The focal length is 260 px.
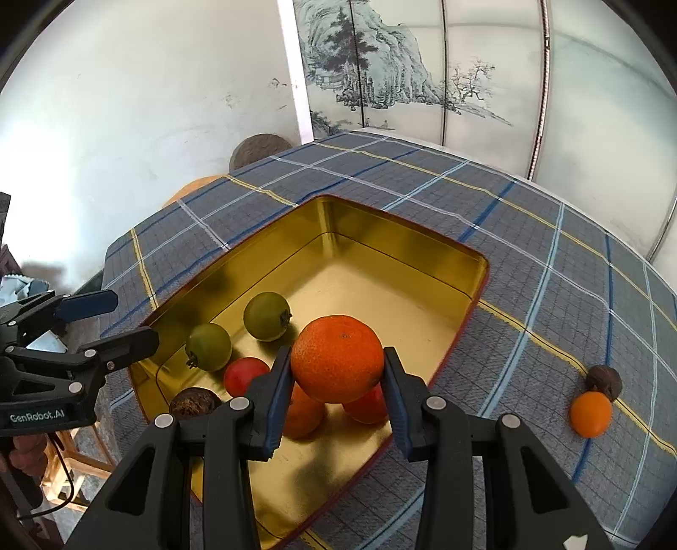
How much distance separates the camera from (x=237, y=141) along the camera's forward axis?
136.9 cm

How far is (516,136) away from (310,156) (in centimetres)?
66.4

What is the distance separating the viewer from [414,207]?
0.309m

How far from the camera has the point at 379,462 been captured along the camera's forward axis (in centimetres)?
13.0

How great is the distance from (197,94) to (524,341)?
1.726 m

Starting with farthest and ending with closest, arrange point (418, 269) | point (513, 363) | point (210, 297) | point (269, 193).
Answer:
1. point (269, 193)
2. point (418, 269)
3. point (210, 297)
4. point (513, 363)

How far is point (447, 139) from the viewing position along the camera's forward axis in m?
0.914

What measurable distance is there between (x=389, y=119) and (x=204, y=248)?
1.193m

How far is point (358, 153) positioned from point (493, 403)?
0.476m

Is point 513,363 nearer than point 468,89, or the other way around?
point 513,363

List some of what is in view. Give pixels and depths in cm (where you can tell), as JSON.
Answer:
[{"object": "tin", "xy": [473, 291]}, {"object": "orange", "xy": [337, 359], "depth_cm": 9.6}]

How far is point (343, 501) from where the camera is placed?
0.375 feet

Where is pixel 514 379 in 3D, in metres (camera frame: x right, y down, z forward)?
(0.132, 0.068, 0.150)

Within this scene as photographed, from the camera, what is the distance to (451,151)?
463 mm

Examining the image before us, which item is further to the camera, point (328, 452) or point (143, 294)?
point (143, 294)

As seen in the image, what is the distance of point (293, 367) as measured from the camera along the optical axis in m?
0.102

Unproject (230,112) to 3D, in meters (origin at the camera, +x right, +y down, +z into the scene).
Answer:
(-0.646, -1.070, 1.228)

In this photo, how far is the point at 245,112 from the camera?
1.285 m
